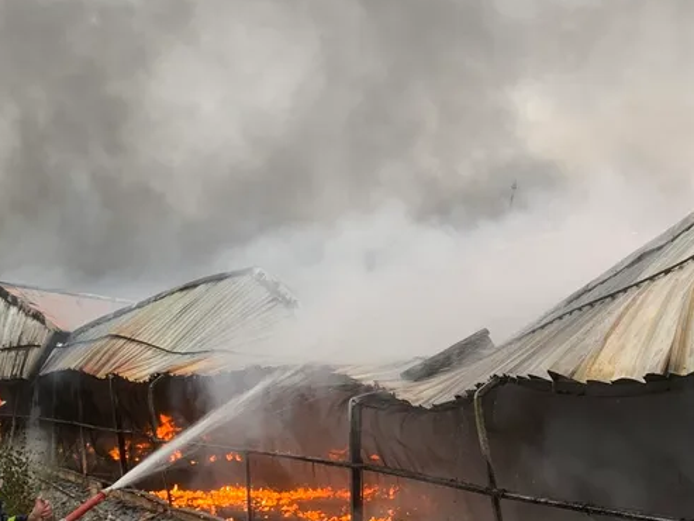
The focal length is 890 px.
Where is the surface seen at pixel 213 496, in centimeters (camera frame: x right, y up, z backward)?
(-196, -364, -1426)

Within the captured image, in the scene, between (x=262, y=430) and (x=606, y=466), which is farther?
(x=262, y=430)

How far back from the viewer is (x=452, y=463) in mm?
8452

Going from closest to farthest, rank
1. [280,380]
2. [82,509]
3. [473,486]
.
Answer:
1. [82,509]
2. [473,486]
3. [280,380]

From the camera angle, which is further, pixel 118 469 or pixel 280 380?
pixel 118 469

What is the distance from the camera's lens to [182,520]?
1477cm

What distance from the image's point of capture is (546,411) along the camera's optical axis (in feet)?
26.1

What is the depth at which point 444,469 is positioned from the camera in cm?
856

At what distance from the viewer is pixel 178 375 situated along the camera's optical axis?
14.7m

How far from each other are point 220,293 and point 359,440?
9.52m

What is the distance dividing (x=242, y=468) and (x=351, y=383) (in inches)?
182

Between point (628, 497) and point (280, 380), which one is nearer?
point (628, 497)

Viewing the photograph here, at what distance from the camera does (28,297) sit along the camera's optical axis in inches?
1076

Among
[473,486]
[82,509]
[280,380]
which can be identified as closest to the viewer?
[82,509]

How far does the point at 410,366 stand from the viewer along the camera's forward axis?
31.1ft

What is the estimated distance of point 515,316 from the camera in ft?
42.0

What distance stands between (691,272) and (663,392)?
1.91m

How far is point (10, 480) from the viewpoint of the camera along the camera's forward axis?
13.0m

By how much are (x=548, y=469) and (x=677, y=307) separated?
3189 millimetres

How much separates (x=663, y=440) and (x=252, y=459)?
6.85 metres

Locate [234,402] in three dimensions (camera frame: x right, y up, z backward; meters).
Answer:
(-1.27, -1.70, -11.07)

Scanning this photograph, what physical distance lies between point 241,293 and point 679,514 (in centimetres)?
1203

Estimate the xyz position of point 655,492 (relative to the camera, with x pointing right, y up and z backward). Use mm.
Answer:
(2753, -2088, -7549)
